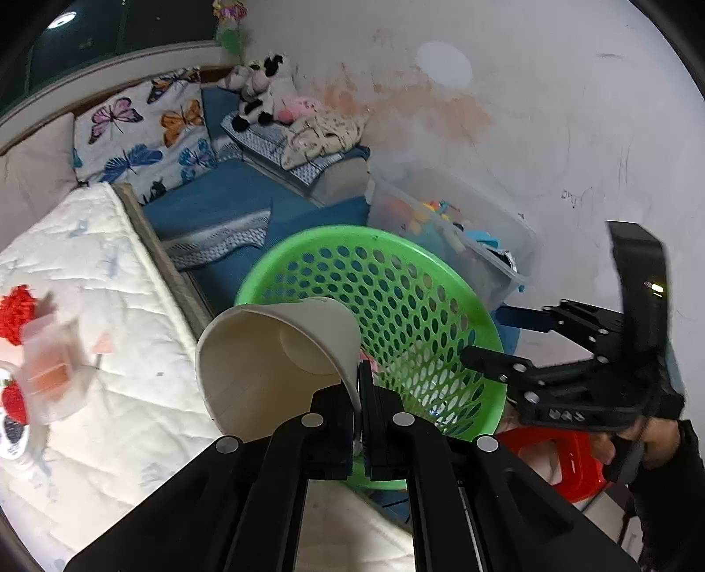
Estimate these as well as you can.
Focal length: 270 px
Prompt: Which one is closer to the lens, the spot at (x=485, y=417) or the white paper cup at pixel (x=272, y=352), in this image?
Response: the white paper cup at pixel (x=272, y=352)

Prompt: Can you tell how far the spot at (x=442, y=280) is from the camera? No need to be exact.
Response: 319mm

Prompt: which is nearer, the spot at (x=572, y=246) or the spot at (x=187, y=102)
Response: the spot at (x=572, y=246)

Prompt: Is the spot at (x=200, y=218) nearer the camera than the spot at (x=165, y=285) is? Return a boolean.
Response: false

